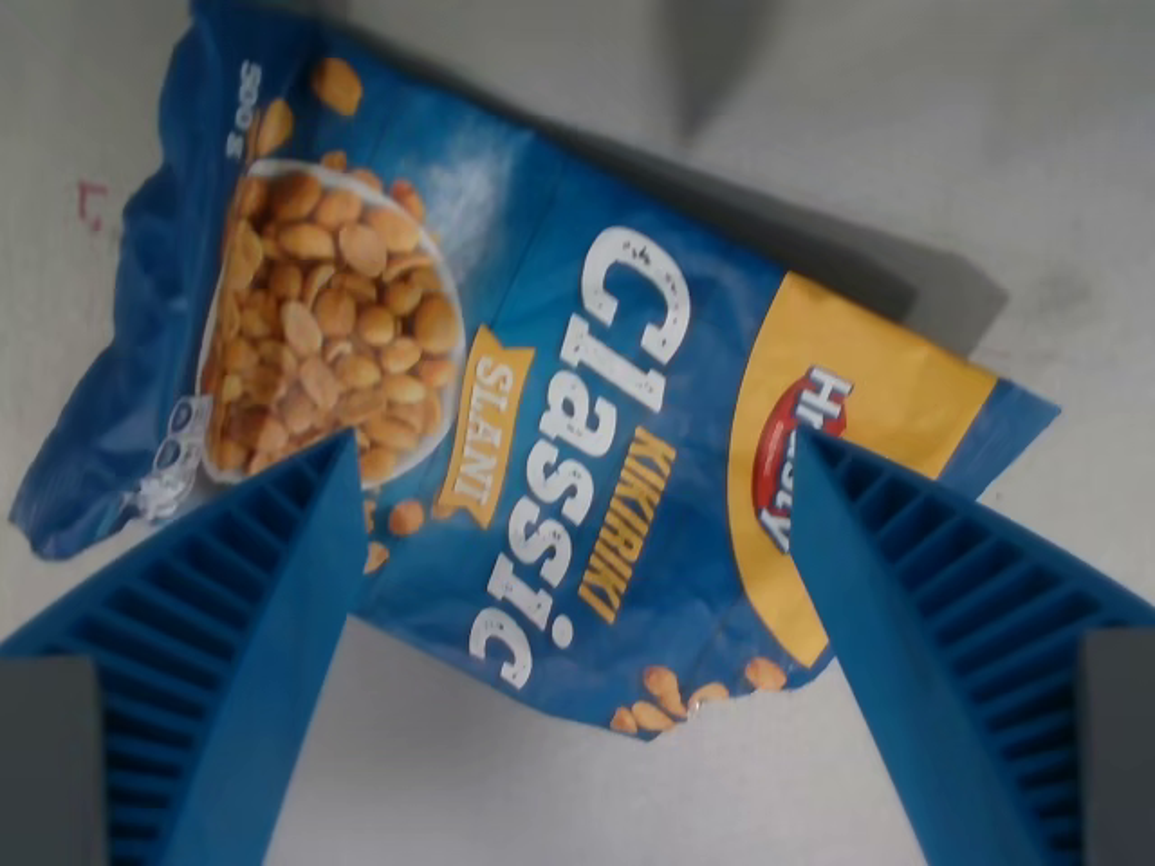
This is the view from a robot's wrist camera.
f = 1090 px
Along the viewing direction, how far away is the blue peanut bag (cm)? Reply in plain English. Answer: The camera is 27.4 centimeters from the blue peanut bag.
